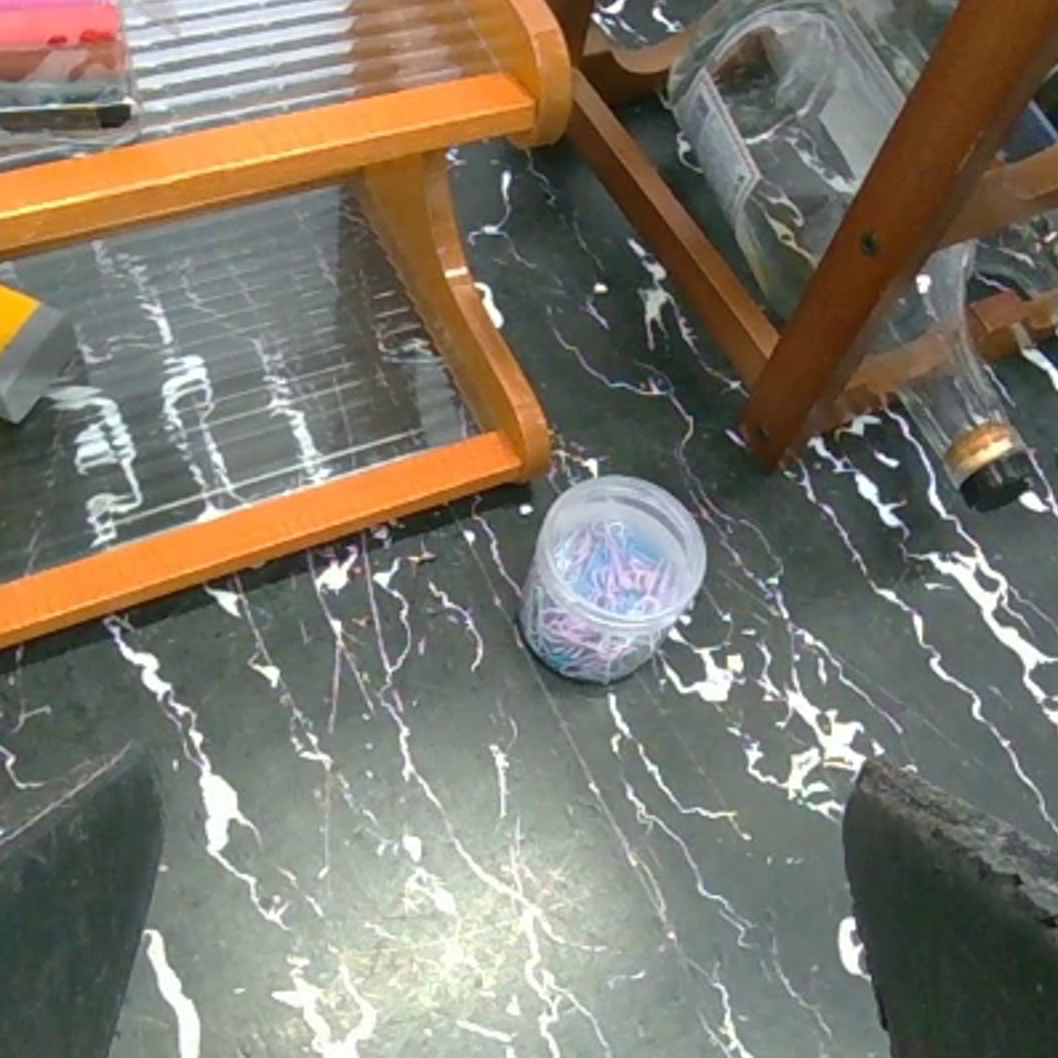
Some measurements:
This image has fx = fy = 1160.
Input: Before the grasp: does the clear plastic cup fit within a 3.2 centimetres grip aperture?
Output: No
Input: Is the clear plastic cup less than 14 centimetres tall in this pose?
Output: Yes
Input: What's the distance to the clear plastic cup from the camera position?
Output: About 40.2 centimetres
